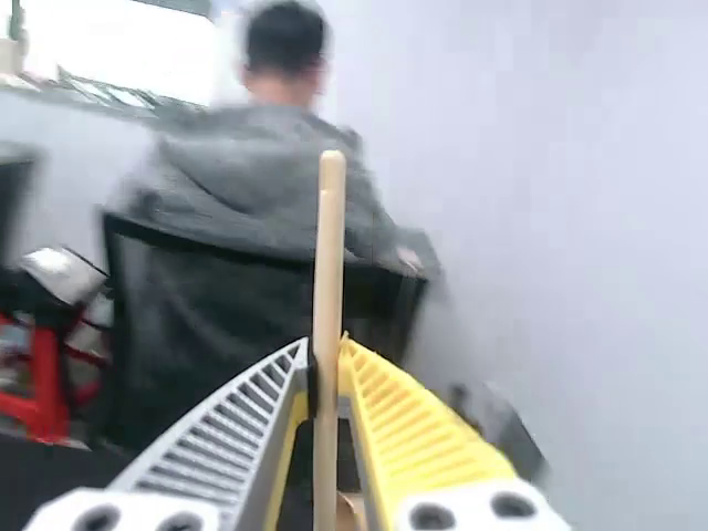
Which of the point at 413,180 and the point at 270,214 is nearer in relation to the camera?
the point at 270,214

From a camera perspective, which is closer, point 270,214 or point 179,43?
point 270,214

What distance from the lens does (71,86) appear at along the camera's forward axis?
2.157 metres

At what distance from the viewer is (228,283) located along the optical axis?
2.707ft

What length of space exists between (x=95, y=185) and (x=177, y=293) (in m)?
1.462

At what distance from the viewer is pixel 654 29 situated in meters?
1.101

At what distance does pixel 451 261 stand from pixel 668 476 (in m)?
0.928

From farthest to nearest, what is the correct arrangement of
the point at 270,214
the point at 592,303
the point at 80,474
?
1. the point at 592,303
2. the point at 270,214
3. the point at 80,474

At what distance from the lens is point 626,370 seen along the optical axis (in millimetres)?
1047

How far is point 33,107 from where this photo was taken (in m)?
2.007

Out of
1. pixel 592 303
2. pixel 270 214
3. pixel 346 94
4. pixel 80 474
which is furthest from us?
pixel 346 94

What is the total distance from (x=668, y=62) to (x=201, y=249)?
1.023 meters

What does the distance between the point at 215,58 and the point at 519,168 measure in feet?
4.136

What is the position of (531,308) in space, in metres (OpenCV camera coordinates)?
(0.532, 0.136, 1.409)

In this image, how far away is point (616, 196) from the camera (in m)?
1.153

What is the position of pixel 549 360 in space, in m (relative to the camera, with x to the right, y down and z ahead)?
(0.536, 0.259, 1.300)

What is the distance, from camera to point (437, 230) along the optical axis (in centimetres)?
170.7

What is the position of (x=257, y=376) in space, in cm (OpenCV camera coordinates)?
(-1.9, 2.7, 11.4)

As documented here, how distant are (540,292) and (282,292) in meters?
0.843

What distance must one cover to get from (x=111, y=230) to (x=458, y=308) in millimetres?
1206

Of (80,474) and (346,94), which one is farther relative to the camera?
(346,94)

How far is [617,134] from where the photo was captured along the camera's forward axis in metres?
1.173

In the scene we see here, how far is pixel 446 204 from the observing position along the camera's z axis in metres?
1.673
